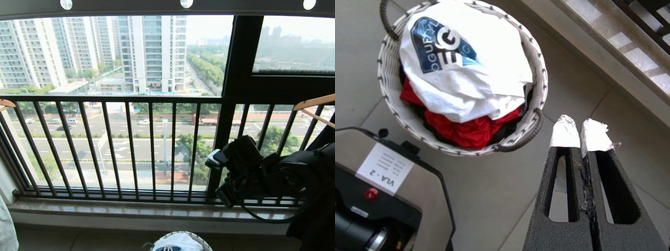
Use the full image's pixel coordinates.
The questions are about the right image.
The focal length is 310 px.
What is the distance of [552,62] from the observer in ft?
4.15

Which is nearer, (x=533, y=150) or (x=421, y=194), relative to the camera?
(x=421, y=194)

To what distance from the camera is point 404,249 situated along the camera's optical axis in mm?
1019

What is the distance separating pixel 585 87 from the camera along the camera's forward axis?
1264 mm

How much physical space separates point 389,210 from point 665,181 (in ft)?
3.64

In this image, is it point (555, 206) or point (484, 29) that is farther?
point (555, 206)

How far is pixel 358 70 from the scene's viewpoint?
1.25 metres

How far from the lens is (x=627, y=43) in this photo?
930 mm

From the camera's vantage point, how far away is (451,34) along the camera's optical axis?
74.0cm

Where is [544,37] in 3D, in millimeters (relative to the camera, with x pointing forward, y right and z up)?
(1271, 178, 361)

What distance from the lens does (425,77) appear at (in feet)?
2.45

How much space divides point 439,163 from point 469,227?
0.938ft

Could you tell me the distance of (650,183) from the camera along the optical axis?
1.28 metres

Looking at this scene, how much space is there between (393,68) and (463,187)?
1.875ft

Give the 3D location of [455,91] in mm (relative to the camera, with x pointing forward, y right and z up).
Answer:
(728, -104, 77)

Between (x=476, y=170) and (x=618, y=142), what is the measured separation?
0.60 meters

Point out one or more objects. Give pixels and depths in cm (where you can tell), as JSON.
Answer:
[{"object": "laundry basket", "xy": [385, 86]}, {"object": "red garment", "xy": [461, 132], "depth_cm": 79.7}, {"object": "white garment", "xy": [475, 77], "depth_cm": 71.9}]
